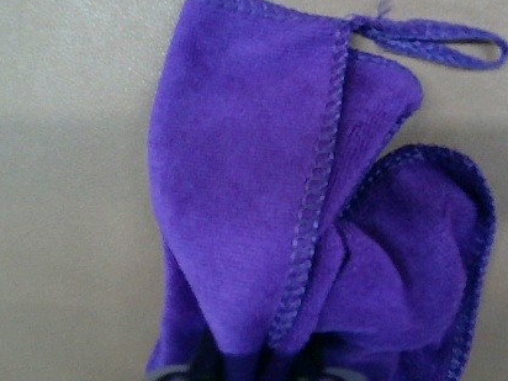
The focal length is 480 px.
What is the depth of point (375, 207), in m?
0.144
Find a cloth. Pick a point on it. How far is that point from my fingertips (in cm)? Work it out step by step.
Where the fingertips would meet: at (265, 349), depth ≈ 16.4 cm
Cloth: at (297, 236), depth ≈ 12.2 cm
Ahead = object depth - fingertip depth = 12.2 - 16.4 = -4.2 cm
Right of the fingertips ≈ 1.1 cm
Down from the fingertips ≈ -4.4 cm
Distance = √(ahead² + right² + down²) = √((-4.2)² + 1.1² + (-4.4)²) = 6.2 cm
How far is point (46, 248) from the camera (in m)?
0.171
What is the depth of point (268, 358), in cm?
12.4
